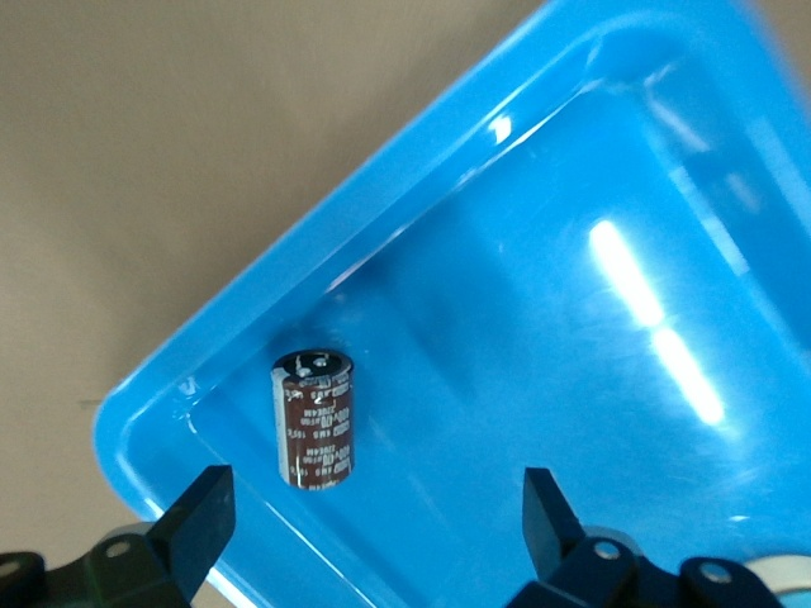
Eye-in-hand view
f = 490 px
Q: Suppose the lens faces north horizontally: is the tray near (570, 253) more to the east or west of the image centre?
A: East
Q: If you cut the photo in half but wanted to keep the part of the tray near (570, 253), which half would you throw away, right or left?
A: Left
